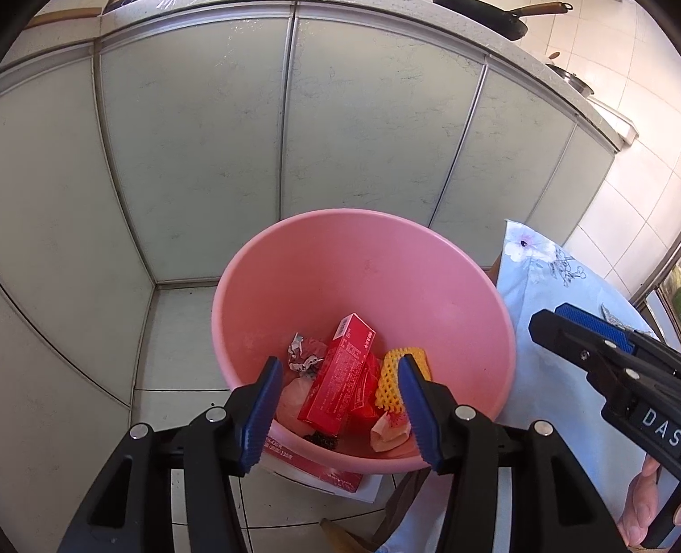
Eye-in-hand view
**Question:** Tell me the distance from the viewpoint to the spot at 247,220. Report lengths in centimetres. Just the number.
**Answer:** 60.4

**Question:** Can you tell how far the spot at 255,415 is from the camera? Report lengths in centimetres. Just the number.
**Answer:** 7.7

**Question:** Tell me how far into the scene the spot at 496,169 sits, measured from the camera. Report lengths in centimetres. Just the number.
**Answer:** 60.9

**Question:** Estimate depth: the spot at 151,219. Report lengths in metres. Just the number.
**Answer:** 0.527

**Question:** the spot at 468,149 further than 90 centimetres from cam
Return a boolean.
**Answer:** false

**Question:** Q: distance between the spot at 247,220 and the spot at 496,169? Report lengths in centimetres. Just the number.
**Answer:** 64.8

